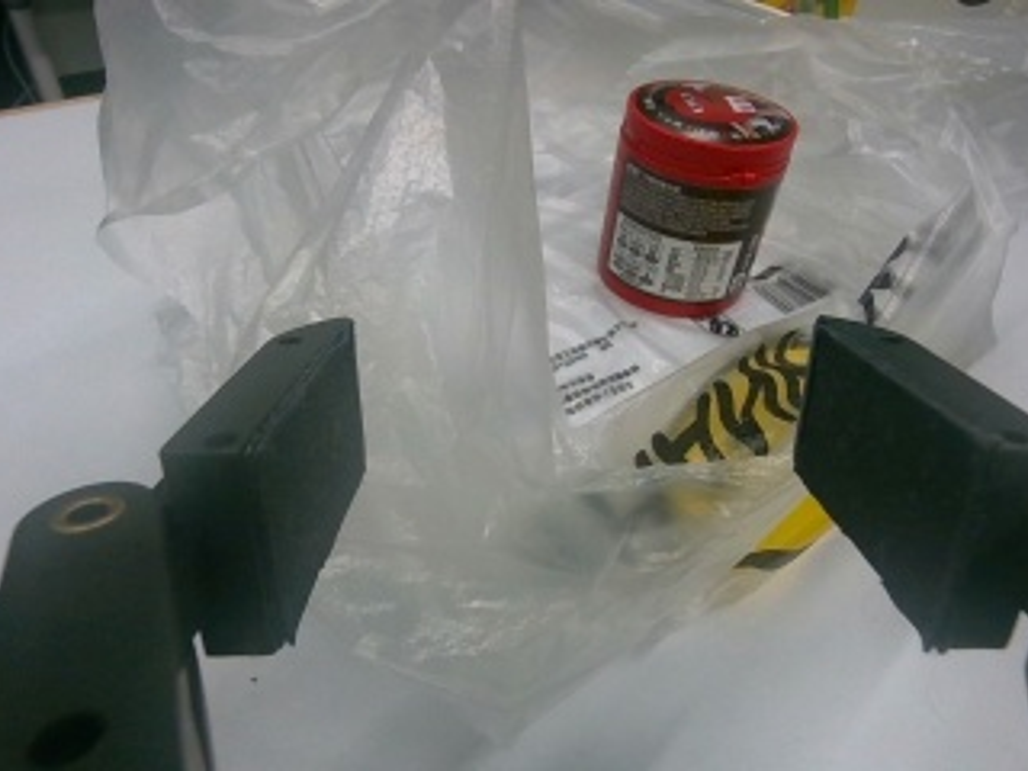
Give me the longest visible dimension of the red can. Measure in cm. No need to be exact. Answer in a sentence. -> The longest visible dimension of the red can is 9 centimeters.
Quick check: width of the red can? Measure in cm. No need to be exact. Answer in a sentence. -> The span of the red can from edge to edge is 6 centimeters.
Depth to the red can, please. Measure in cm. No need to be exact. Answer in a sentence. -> The range from the camera to the red can is 25 centimeters.
